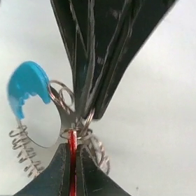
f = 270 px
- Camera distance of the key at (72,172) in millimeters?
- ~104 millimeters
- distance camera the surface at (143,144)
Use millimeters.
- ~445 millimeters
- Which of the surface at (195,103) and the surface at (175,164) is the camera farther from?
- the surface at (195,103)
